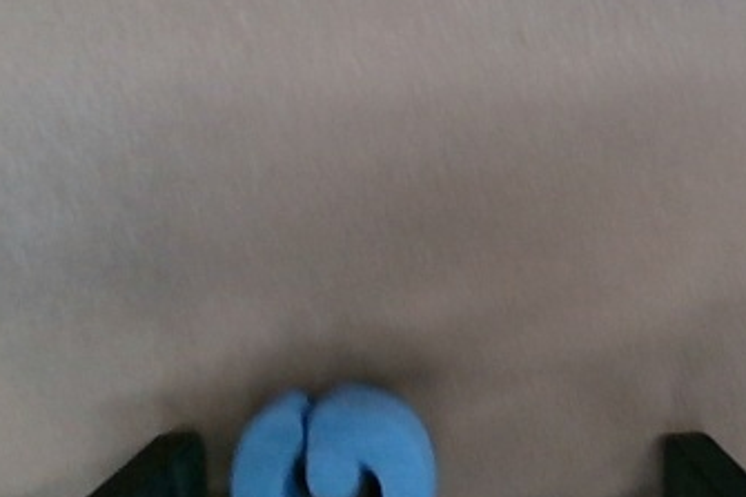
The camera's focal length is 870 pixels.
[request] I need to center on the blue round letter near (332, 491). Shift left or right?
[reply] Left
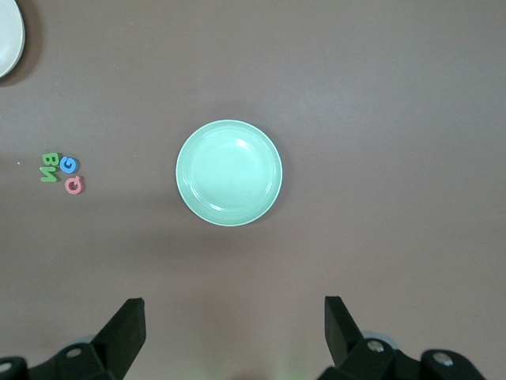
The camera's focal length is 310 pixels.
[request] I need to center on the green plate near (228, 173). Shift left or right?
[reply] Left
